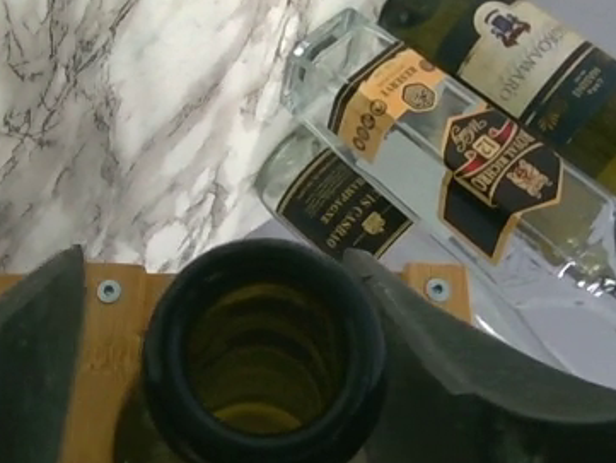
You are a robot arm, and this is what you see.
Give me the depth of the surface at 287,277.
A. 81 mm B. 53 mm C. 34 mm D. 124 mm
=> A. 81 mm
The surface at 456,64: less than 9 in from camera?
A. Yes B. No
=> B. No
